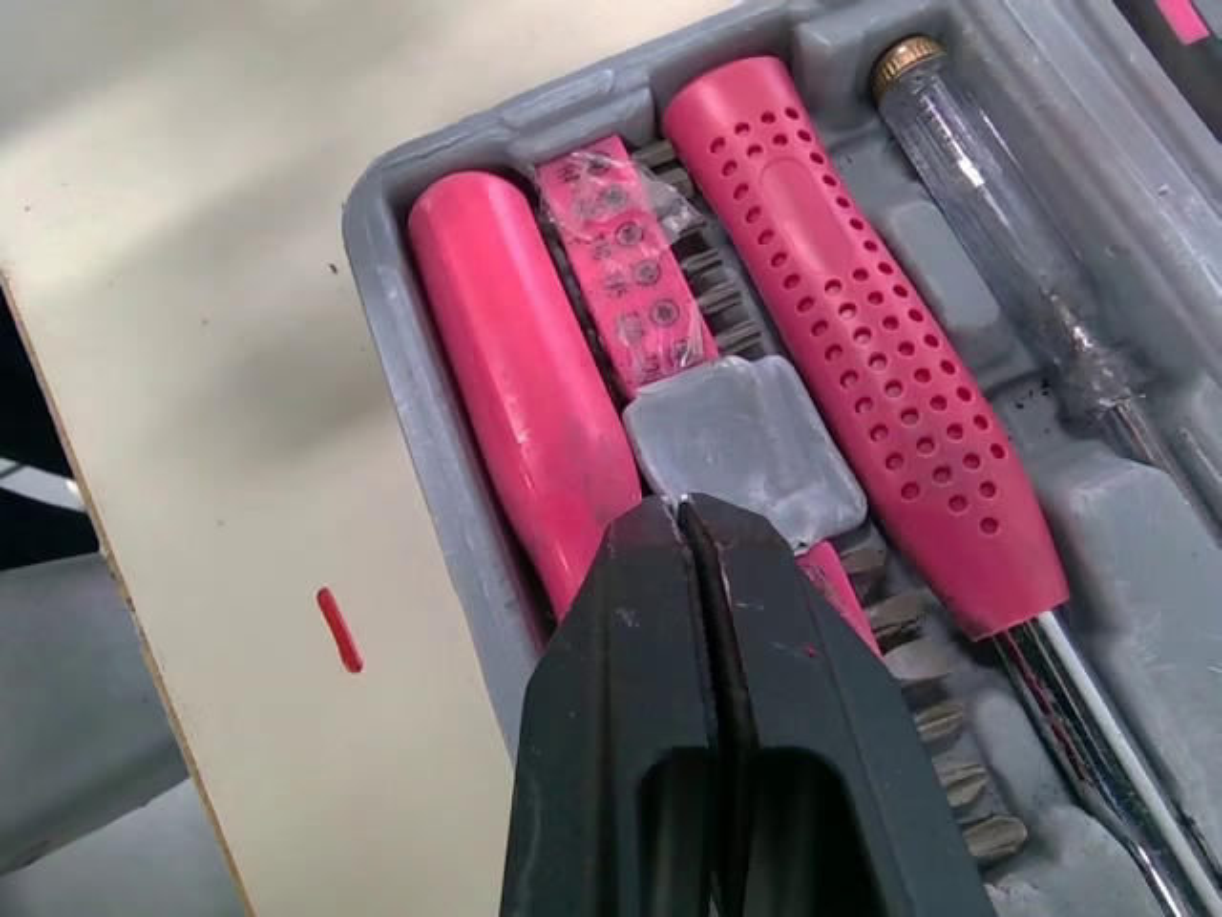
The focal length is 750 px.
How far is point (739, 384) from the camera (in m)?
0.116
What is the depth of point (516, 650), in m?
0.111
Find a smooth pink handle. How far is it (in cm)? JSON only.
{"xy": [554, 444], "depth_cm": 11.4}
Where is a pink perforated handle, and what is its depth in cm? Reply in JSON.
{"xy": [923, 440], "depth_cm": 10.9}
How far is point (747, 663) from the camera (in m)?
0.063
